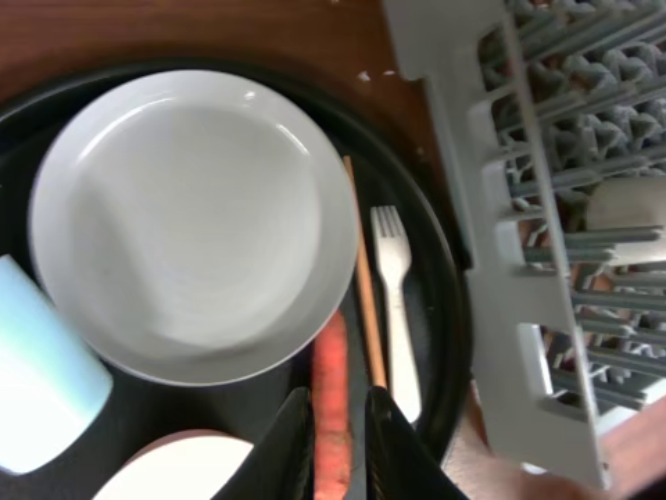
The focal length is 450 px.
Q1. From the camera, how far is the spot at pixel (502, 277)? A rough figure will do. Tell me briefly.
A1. I'd say 12 inches.

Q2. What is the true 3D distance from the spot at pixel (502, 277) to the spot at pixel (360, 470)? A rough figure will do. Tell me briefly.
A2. Approximately 7 inches.

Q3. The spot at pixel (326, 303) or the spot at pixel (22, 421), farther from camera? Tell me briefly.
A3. It would be the spot at pixel (326, 303).

